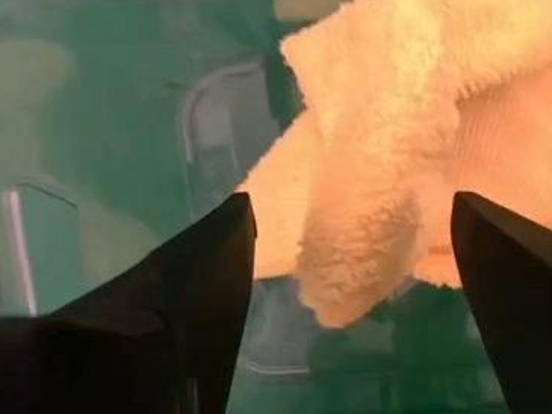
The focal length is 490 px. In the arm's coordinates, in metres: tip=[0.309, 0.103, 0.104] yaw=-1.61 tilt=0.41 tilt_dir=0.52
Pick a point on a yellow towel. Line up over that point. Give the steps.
Yellow towel: pixel (430, 135)
Going straight down, the gripper lands at: (363, 216)
Gap right in the picture ≈ 0.016 m
Gap up in the picture ≈ 0.021 m
Picture right, in the arm's axes = (cos(yaw), sin(yaw)) = (cos(-1.61), sin(-1.61)) = (-0.039, -0.999)
Picture up, in the arm's axes = (-sin(yaw), cos(yaw)) = (0.999, -0.039)
Move = gap right · picture right + gap up · picture up = 0.016 · (-0.039, -0.999) + 0.021 · (0.999, -0.039) = (0.020, -0.017) m
Target = tip + move = (0.309, 0.103) + (0.020, -0.017) = (0.329, 0.086) m
Length of the move = √(0.020² + (-0.017)²) = 0.026 m
Lined up already (within 0.02 m)? 0.026 ≥ 0.02, so no
